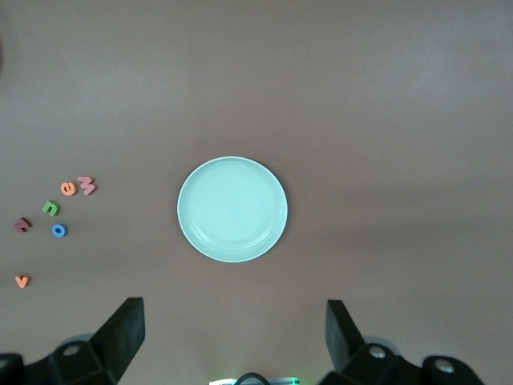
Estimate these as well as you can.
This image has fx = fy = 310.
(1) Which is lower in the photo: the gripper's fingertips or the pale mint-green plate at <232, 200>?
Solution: The gripper's fingertips.
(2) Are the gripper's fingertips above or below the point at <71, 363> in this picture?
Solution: Above.
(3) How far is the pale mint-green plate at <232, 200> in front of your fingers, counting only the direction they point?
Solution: Around 42 centimetres.
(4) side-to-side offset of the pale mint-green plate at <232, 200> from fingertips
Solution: Left by 3 centimetres.
